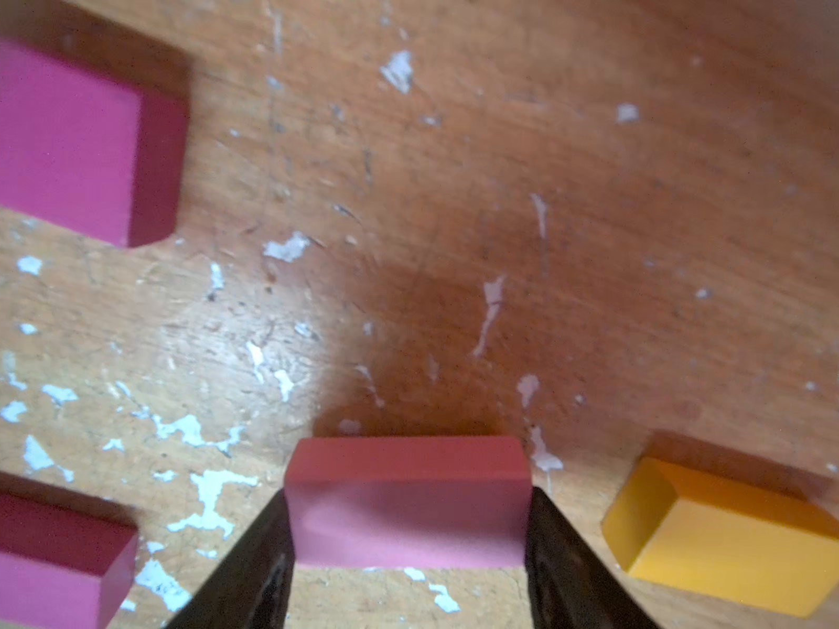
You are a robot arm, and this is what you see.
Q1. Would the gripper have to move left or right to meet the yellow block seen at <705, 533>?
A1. right

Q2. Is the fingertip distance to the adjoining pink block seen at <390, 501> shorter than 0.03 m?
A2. yes

